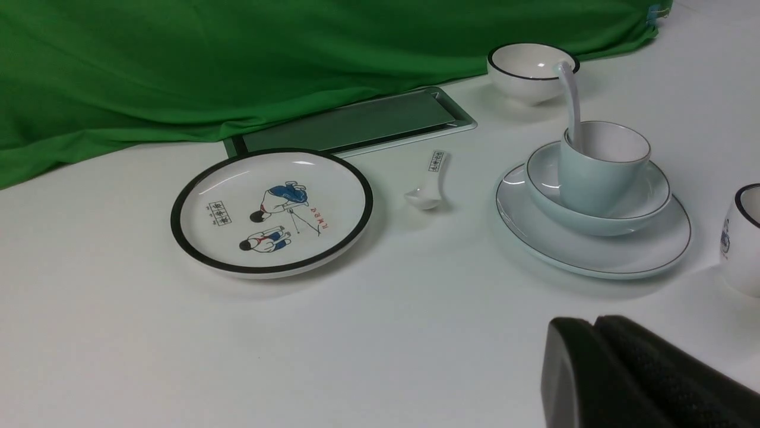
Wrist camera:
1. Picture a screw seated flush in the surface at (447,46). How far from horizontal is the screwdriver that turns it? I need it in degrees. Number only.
2
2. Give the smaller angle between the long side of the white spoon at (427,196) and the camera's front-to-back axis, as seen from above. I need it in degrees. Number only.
13
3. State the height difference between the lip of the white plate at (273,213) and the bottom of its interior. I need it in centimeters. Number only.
1.7
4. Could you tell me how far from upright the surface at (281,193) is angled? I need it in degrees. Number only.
89
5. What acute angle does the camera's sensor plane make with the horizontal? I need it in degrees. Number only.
50
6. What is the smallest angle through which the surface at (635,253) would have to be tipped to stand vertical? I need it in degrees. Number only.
87
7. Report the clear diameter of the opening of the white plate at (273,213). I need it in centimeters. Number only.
17.6
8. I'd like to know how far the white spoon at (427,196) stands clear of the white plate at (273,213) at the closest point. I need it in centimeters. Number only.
3.3
